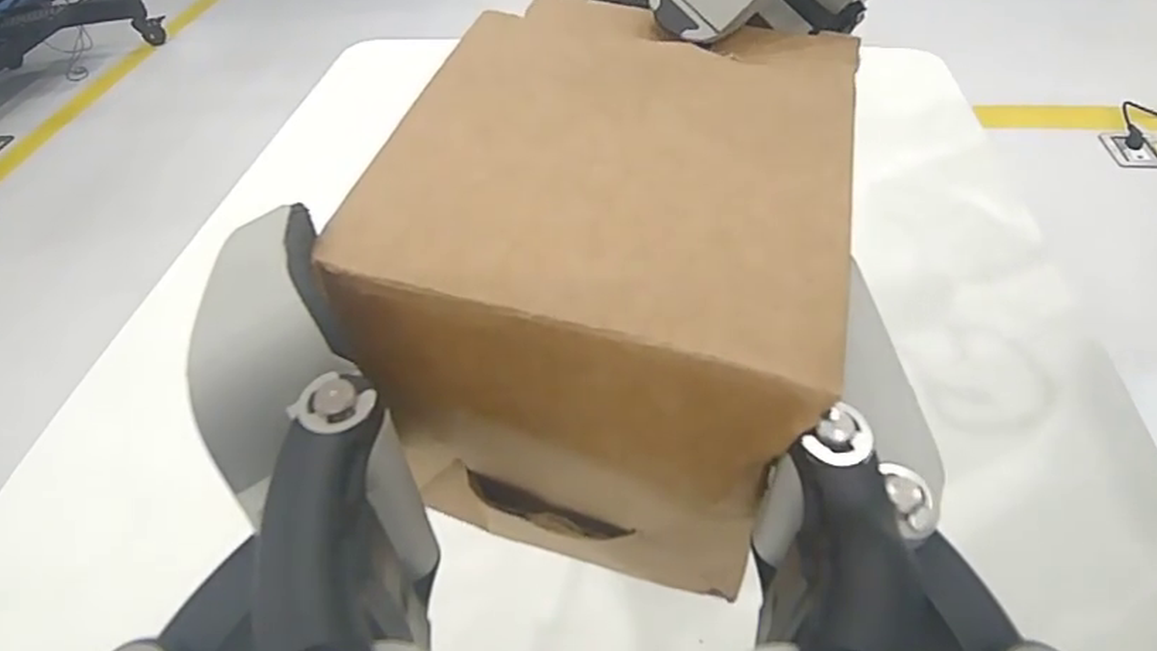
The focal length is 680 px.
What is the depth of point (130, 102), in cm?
200.4
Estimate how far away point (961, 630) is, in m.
0.074
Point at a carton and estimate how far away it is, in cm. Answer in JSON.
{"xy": [604, 210], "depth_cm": 10.2}
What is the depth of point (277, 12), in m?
2.413
